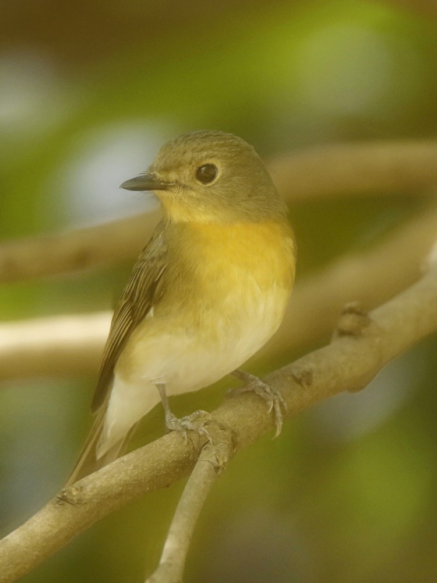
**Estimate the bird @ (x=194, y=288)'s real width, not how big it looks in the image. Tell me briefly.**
About 0.043m across.

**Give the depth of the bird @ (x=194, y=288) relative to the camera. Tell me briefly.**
Somewhere near 0.305m.

